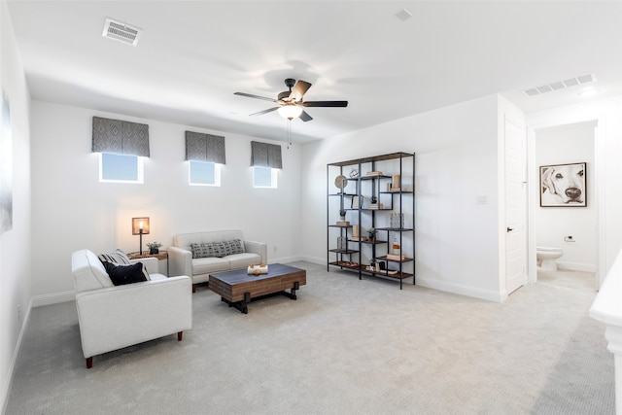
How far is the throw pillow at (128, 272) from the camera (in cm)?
271.5
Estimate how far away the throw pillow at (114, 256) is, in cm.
354.8
